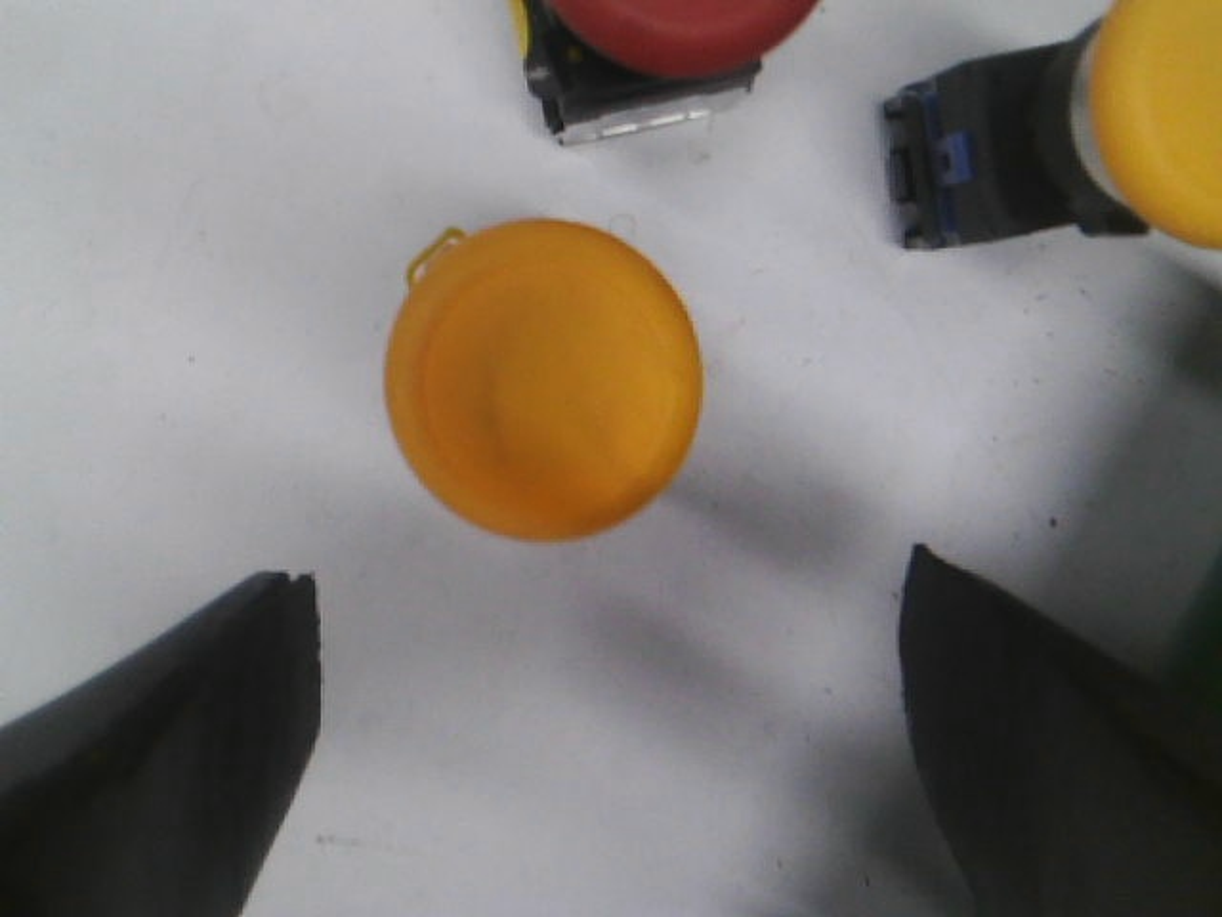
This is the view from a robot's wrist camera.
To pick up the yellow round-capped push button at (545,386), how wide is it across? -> approx. 4 centimetres
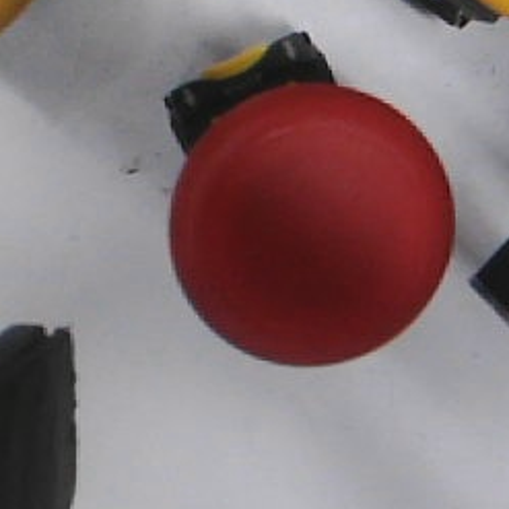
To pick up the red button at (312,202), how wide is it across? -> approx. 4 centimetres
